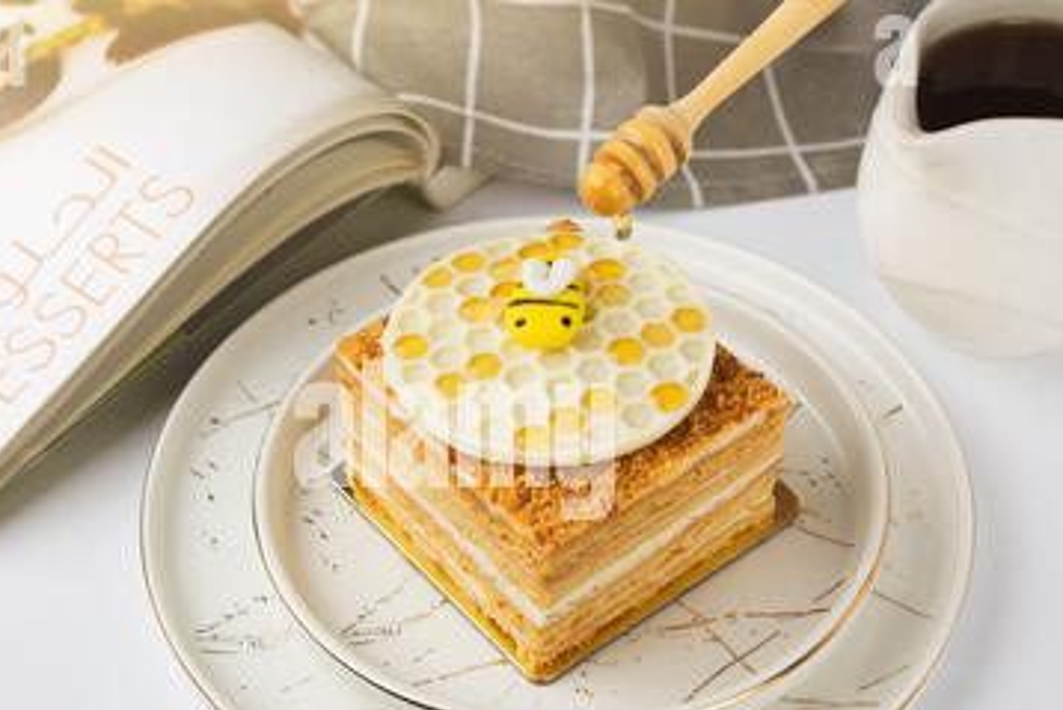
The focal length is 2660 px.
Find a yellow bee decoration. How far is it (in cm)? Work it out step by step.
Pixel: (547, 304)
Opposite edges: (532, 349), (559, 259)
Apparent size = sqrt((559 - 532)^2 + (349 - 259)^2) = 94 px
True size: about 2.3 cm
Distance = focal length * true size / apparent size = 2660 * 2.3 / 94 = 65.1 cm
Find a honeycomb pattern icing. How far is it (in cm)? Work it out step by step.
Pixel: (559, 384)
Opposite edges: (384, 360), (714, 349)
Apparent size = sqrt((714 - 384)^2 + (360 - 349)^2) = 330 px
True size: about 8.0 cm
Distance = focal length * true size / apparent size = 2660 * 8.0 / 330 = 64.5 cm
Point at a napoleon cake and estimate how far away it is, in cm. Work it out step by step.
Pixel: (562, 438)
Opposite edges: (360, 331), (752, 545)
Apparent size = sqrt((752 - 360)^2 + (545 - 331)^2) = 447 px
True size: about 10.8 cm
Distance = focal length * true size / apparent size = 2660 * 10.8 / 447 = 64.3 cm
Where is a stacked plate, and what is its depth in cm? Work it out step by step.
Pixel: (630, 702)
Opposite edges: (149, 589), (963, 589)
Apparent size = 963 - 149 = 814 px
True size: about 20.0 cm
Distance = focal length * true size / apparent size = 2660 * 20.0 / 814 = 65.4 cm
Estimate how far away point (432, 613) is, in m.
0.663
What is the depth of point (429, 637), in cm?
65.6
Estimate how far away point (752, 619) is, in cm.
65.5
